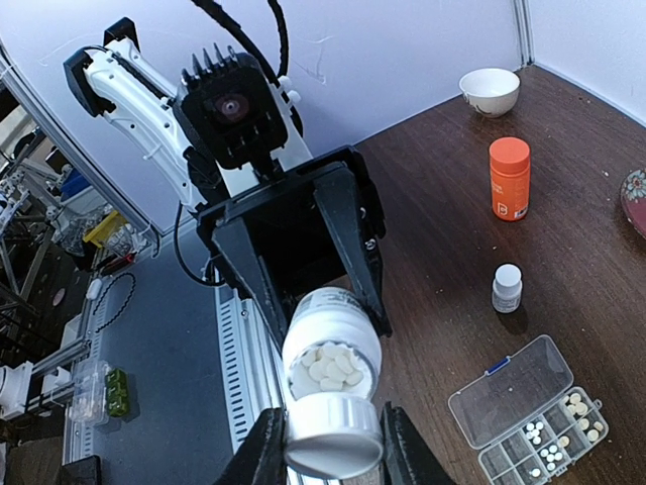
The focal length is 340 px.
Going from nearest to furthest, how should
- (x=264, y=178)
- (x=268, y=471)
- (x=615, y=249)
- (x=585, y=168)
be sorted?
(x=268, y=471)
(x=264, y=178)
(x=615, y=249)
(x=585, y=168)

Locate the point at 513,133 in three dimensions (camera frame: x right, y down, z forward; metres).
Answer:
(0.330, -0.188, 0.529)

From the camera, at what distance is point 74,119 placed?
1.707ft

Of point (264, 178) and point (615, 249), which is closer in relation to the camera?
point (264, 178)

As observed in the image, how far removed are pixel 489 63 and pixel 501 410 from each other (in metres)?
0.746

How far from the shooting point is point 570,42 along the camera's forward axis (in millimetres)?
517

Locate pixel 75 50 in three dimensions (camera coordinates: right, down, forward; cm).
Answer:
(-46.3, -34.7, 44.0)

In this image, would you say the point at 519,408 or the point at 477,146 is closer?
the point at 519,408

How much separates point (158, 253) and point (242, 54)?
27.86 inches

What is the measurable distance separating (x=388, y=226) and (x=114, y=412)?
556 millimetres

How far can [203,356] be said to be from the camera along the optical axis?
0.489 m

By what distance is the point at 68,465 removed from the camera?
417mm

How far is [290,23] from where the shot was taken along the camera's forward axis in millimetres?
544

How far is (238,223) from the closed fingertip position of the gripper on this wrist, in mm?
106

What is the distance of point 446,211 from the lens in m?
0.487

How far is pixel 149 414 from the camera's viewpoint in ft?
1.482

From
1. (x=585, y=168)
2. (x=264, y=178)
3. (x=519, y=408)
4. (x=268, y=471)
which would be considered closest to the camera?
(x=268, y=471)

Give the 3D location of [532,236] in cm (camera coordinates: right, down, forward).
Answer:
(27.3, -0.4, 40.2)

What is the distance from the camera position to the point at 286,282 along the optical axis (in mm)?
199

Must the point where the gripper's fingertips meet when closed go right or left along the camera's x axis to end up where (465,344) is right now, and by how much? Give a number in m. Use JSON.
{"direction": "right", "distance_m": 0.156}

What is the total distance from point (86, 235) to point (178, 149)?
763 millimetres

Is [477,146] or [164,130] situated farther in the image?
[477,146]

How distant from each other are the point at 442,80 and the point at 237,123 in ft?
2.326

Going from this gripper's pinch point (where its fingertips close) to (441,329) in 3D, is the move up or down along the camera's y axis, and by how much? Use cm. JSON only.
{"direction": "down", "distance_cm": 5.2}

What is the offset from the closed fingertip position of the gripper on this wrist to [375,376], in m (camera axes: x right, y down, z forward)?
(0.013, -0.013, 0.005)

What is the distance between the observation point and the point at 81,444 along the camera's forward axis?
45.7 centimetres

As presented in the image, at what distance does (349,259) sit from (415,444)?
0.083 meters
